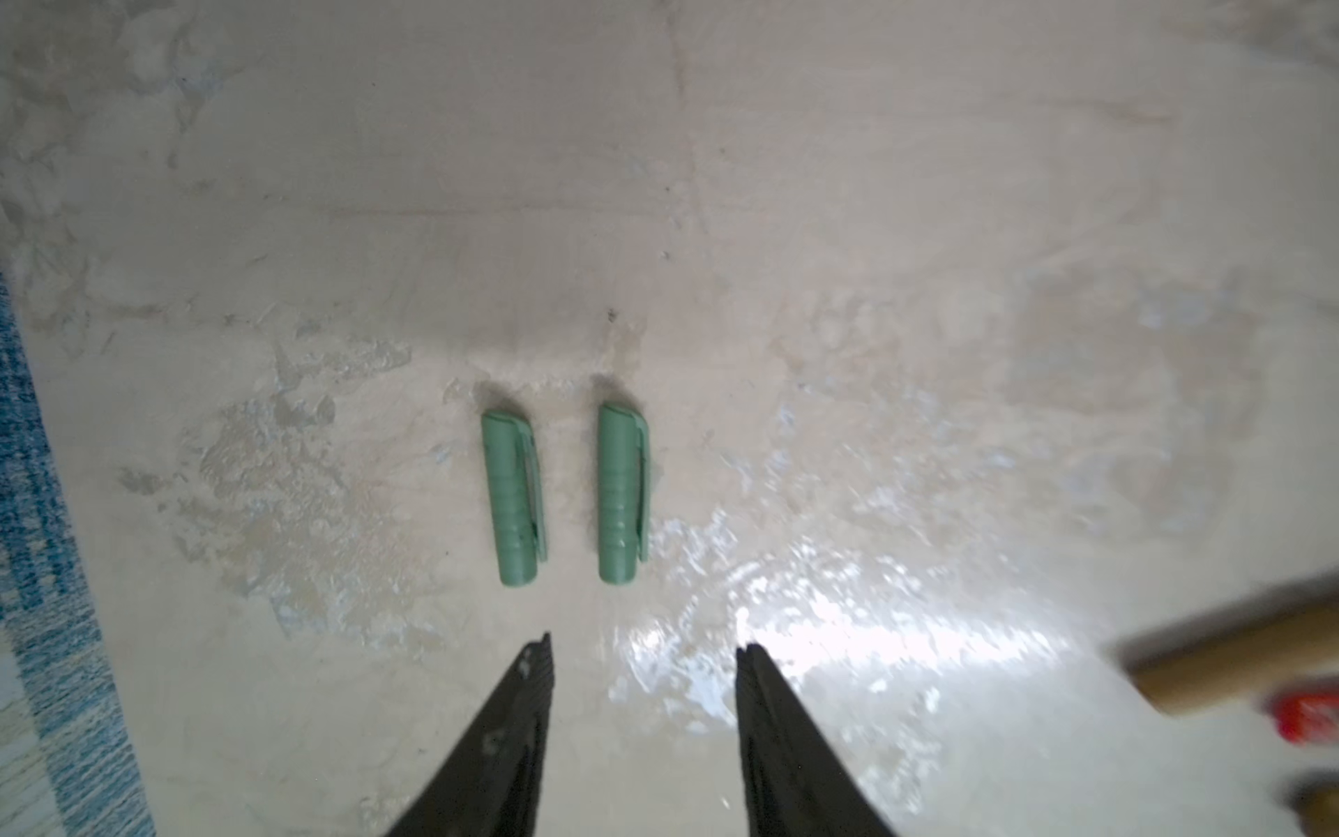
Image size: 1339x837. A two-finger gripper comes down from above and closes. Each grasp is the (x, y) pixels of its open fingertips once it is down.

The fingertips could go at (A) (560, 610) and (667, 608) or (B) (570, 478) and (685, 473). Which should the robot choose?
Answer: B

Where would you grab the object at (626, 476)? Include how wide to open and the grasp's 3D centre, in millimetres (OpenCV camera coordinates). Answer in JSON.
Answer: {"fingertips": [[574, 487], [683, 492]], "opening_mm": 38, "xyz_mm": [-5, 28, 163]}

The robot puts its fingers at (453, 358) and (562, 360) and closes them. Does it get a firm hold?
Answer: No

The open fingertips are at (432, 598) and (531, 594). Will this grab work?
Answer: No

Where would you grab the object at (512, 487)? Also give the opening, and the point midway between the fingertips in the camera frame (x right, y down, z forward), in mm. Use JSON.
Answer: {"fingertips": [[469, 494], [573, 492]], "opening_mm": 38, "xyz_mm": [-44, 30, 167]}

